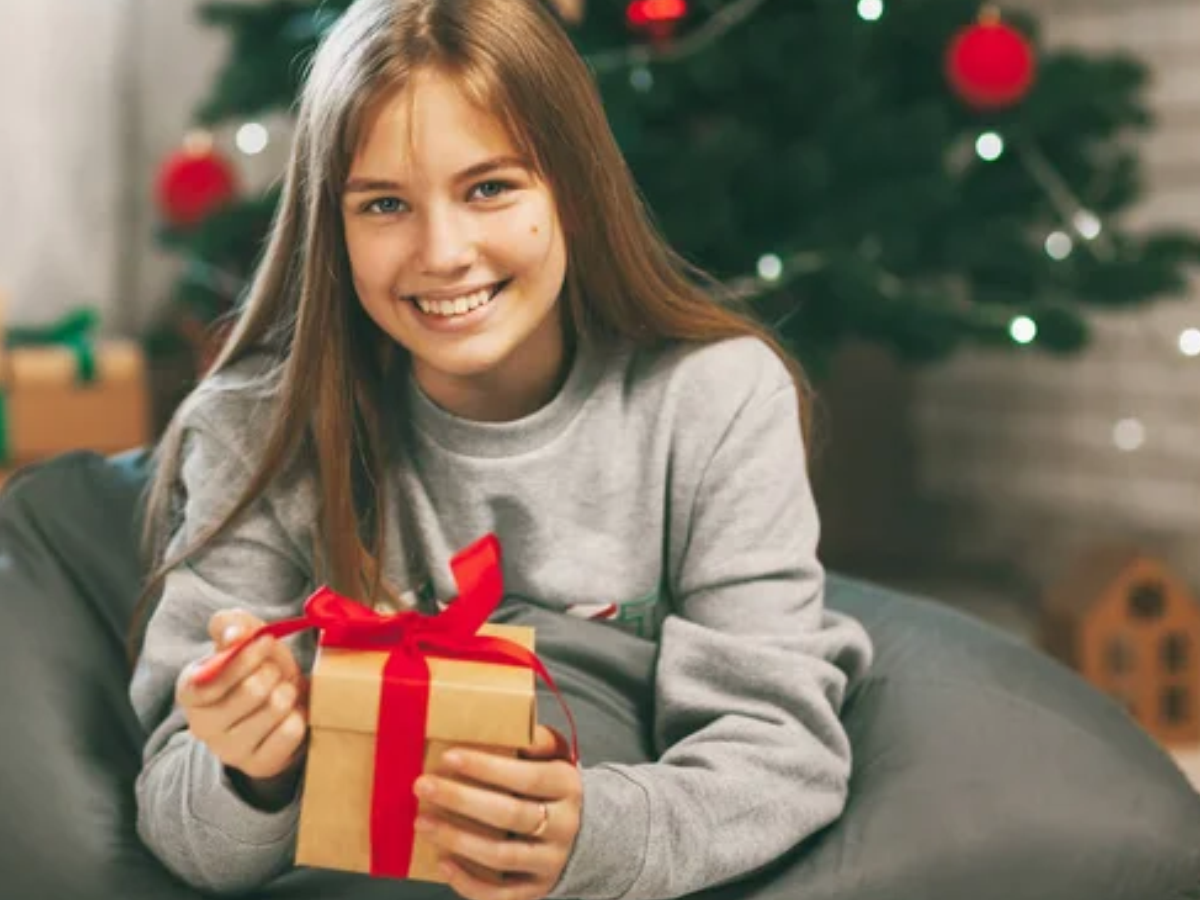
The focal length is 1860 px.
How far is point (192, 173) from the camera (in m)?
2.906
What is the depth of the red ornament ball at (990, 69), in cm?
254.1
